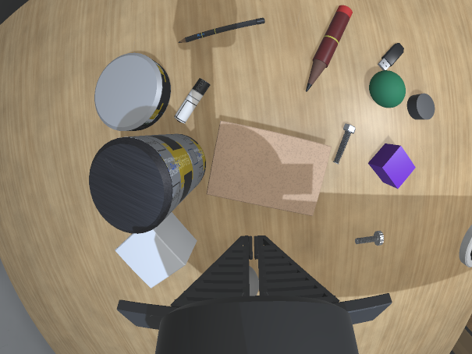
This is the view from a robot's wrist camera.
> If the gripper were to line up with the box near [267, 168], would it shift left or right? Reply in plain English.
Right, no doubt.
> What is the depth gap between the gripper fingertips and the can near [132, 93], along the approach direction only? Reply in plain English.
The can near [132, 93]: 132 mm.
> Tell me the distance from the camera to the bolt near [375, 238]. Reply in plain English.
262 mm or so.
> Am I, at my fingertips, closer than 300 mm to the battery near [192, 100]? Reply YES or NO.
YES
> sideways move needed to align with point [109, 171]? Reply in plain English.
Something like 92 mm to the left.
> Say whether the arm needs to shift left or right to align with the bolt near [375, 238]. Reply in plain English.
For the bolt near [375, 238], it's right.
